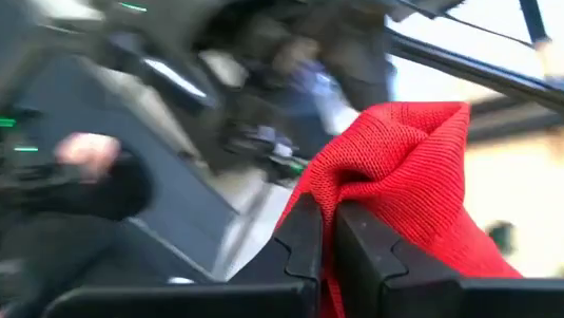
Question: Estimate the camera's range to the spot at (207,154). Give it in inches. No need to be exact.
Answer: Maybe 111 in.

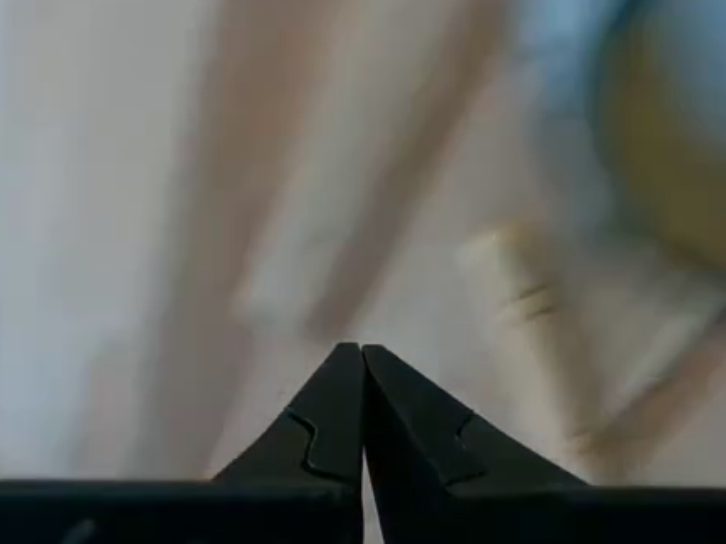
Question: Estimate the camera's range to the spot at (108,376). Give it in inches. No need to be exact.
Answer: Maybe 9 in.

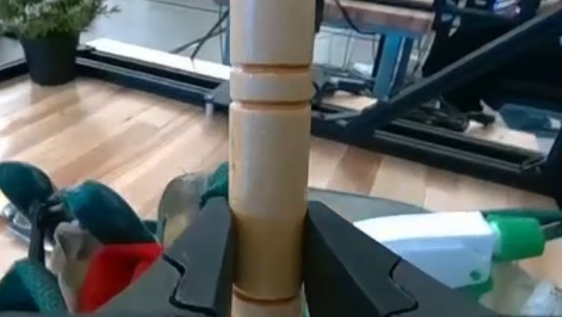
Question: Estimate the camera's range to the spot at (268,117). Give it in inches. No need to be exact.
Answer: Maybe 4 in.

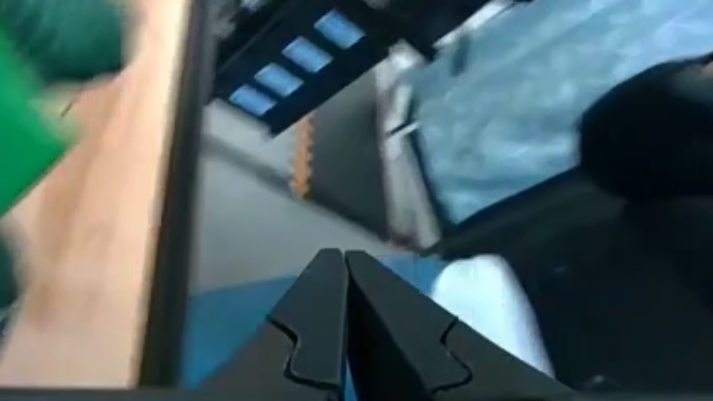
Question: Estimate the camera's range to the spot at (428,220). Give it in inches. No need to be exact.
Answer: Maybe 86 in.

